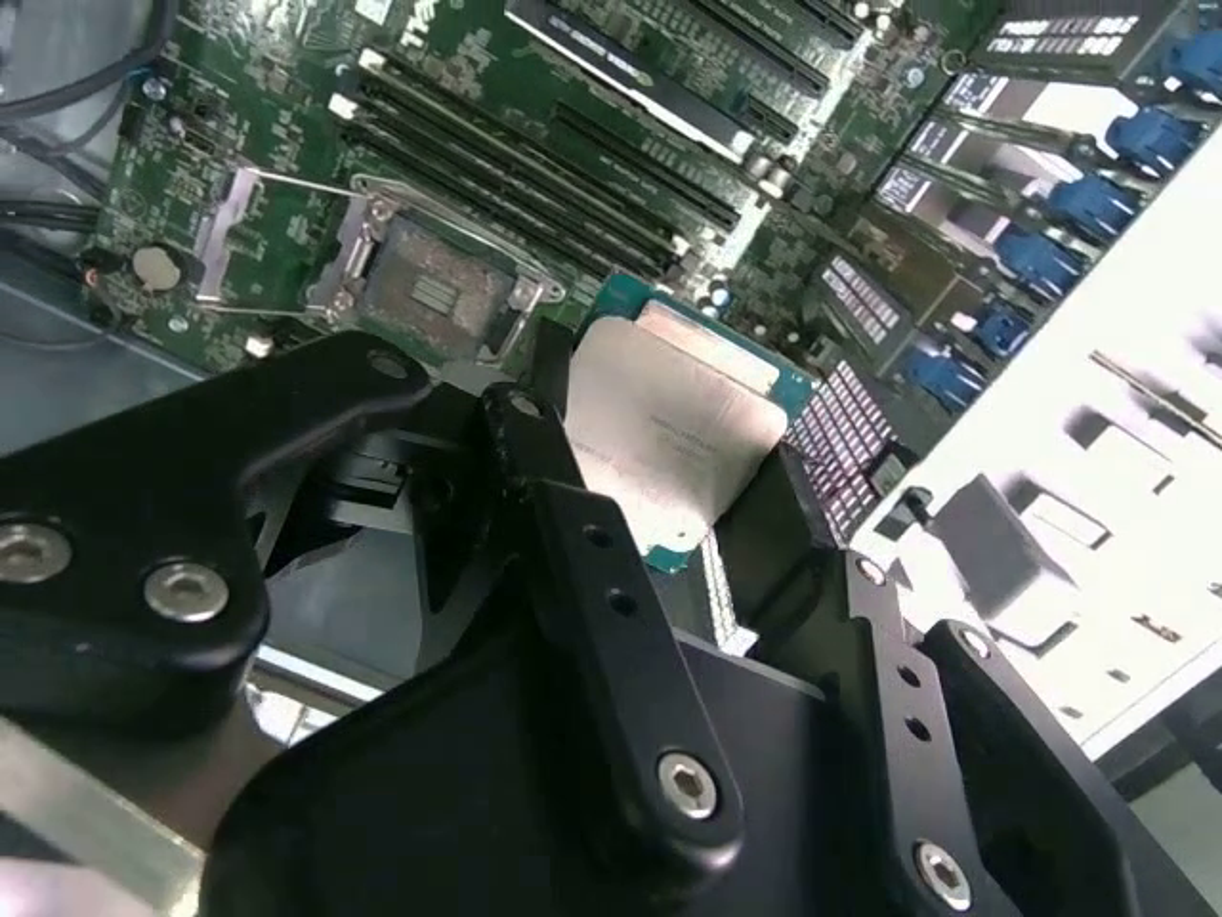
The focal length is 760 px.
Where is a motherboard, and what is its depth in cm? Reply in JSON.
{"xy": [422, 172], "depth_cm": 32.3}
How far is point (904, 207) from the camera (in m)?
0.332
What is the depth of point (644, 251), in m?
0.336
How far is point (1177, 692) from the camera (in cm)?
48.9
